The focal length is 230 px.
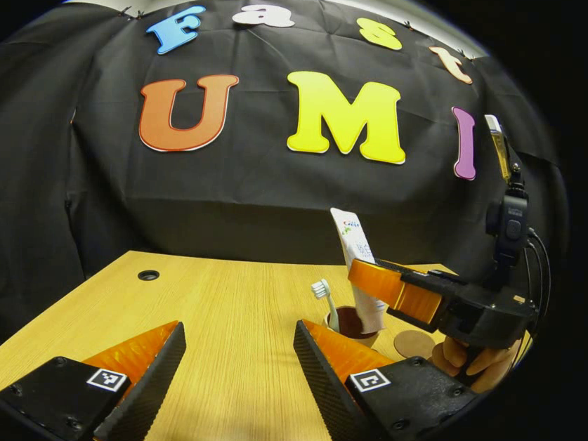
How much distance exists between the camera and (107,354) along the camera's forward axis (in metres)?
0.063

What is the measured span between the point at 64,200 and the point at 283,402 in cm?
77.6

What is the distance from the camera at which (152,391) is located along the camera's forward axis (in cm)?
5.6

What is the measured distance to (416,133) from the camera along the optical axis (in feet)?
1.957

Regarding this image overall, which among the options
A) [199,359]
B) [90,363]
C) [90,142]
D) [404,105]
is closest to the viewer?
[90,363]

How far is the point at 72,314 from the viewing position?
204 mm

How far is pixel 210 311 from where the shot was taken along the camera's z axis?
1.091 ft

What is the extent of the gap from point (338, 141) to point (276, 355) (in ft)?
1.834

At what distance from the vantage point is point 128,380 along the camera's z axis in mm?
49

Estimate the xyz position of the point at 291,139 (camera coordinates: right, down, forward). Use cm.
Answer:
(0.3, -23.5, 54.2)

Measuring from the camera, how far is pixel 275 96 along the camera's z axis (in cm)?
52.1

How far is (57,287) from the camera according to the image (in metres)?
0.368

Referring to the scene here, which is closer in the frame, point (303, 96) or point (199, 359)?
point (199, 359)

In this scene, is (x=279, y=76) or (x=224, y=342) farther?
(x=279, y=76)

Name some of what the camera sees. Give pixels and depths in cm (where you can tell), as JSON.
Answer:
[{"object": "toothbrush", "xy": [325, 300]}, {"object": "coaster", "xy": [414, 343], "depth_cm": 28.9}, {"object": "cup", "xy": [352, 327]}, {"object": "counter", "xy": [218, 294], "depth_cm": 39.1}]

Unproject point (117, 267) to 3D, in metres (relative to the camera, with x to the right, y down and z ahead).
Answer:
(-0.419, 0.124, 0.407)

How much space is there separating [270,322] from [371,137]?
1.889 feet

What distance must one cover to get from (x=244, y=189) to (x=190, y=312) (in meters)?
0.349
